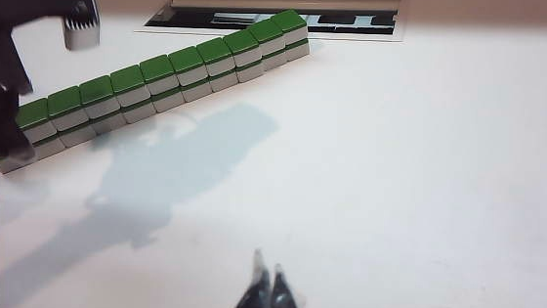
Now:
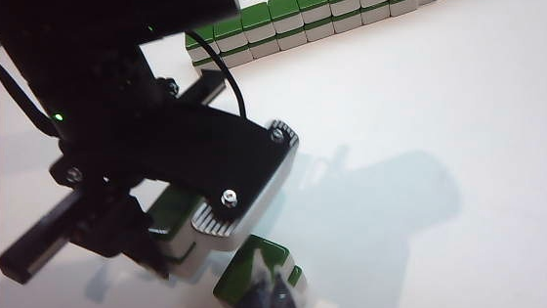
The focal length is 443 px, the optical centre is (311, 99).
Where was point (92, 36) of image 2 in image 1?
moved
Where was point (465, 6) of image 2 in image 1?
[305, 70]
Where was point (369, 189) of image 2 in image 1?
[222, 260]
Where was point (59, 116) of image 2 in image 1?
moved
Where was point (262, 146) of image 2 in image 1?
moved
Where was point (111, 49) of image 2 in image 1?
moved
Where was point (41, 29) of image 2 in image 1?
moved
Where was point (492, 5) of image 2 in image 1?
[327, 68]
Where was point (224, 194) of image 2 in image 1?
moved
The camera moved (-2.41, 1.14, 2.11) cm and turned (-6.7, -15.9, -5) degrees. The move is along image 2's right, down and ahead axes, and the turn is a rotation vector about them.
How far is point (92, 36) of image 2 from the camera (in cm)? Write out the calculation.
Match in image 1: it moved, so can't triangulate
Depth by eye ~ 20.3 cm
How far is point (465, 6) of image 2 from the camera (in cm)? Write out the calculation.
Match in image 1: (305, 70)
Lens distortion: small
With the camera's turn undone = (305, 70) rotated by (6.7, 15.9, 5) degrees = (437, 20)
Parallax in x = 437 - 465 = -28 px
Pixels from centre = 437 - 311 = 126 px
Depth = (focal length * move right - pixels from centre * move ahead) / parallax = (443 * (-2.41) - 126 * 2.11) / (-28) = (-1067.63 - 265.86) / (-28) = -1333.49 / (-28) = 47.6 cm
